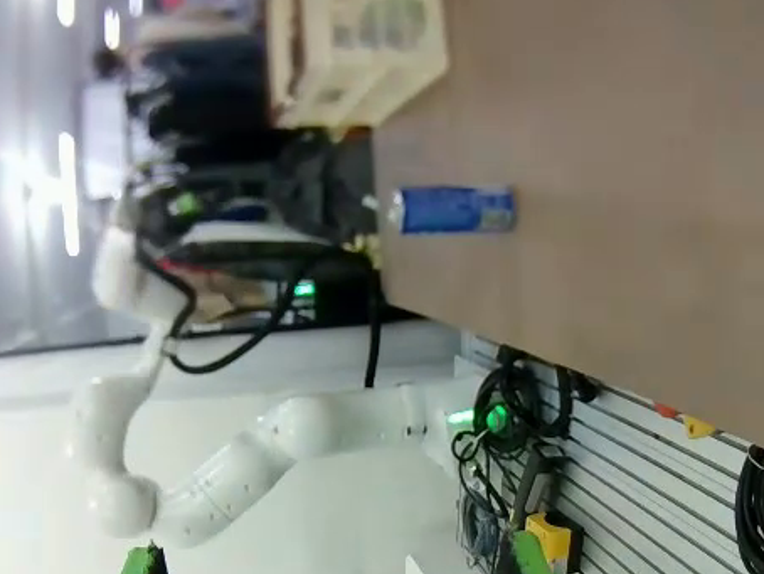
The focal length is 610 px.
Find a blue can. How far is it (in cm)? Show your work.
Pixel: (455, 209)
Edges: (455, 187), (455, 233)
Apparent span = 233 - 187 = 46 px
Physical span ≈ 4.8 cm
Distance from the camera = focal length · physical span / apparent span = 610 · 4.8 / 46 = 63.7 cm
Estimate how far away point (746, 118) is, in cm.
29.5
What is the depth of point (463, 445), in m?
0.943
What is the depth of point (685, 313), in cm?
38.1
